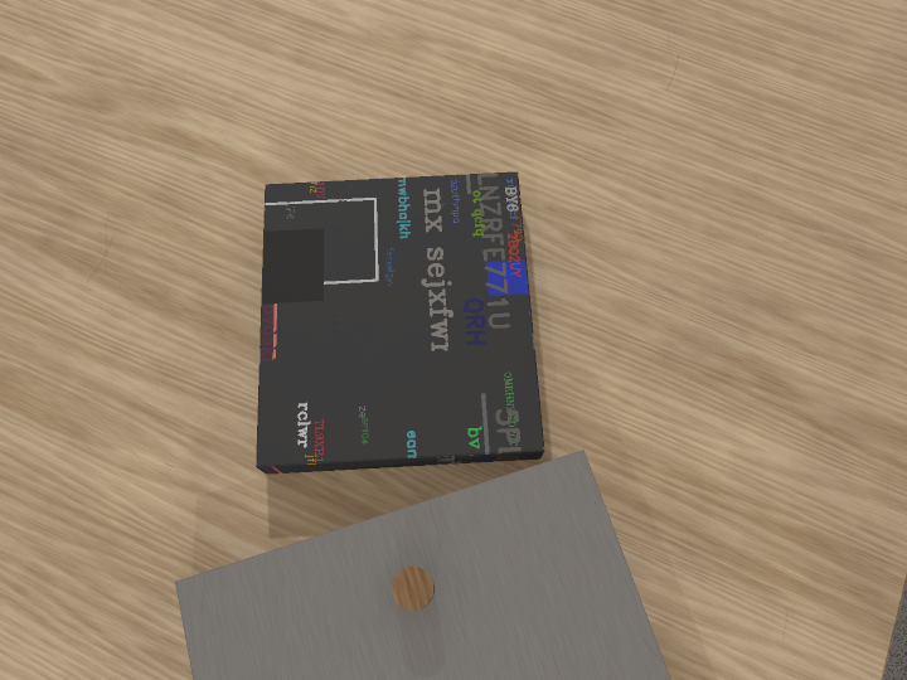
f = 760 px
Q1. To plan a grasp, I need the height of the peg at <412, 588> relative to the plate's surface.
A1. Approx. 1.9 centimetres

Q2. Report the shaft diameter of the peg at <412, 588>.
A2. Approx. 1.9 centimetres

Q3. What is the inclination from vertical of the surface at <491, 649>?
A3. Approx. 90°

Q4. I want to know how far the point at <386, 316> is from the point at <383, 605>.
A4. Approx. 14.6 centimetres

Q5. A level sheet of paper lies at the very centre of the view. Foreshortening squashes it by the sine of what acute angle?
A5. Approx. 71°

